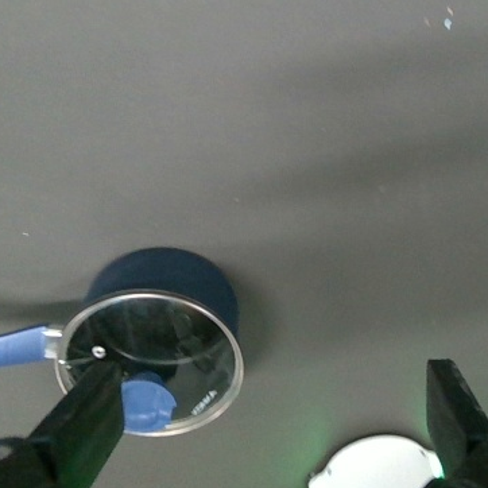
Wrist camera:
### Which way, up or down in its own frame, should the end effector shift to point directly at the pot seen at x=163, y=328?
down

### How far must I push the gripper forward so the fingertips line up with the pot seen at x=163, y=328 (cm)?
30.8

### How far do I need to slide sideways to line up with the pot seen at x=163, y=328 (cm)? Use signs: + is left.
12.3

